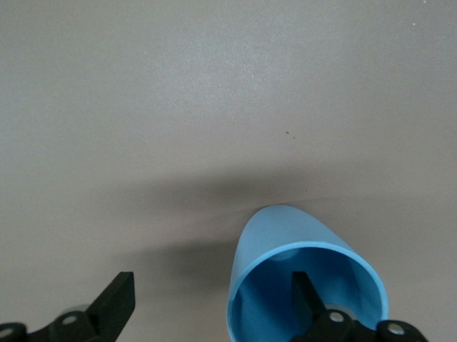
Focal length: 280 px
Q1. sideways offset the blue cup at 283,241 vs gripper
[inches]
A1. 1.4 to the right

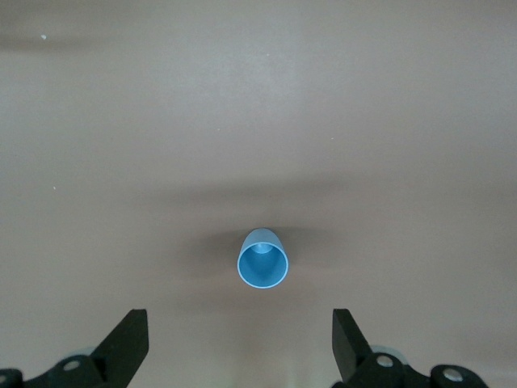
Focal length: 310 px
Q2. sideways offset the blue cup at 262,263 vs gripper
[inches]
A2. 0.5 to the right

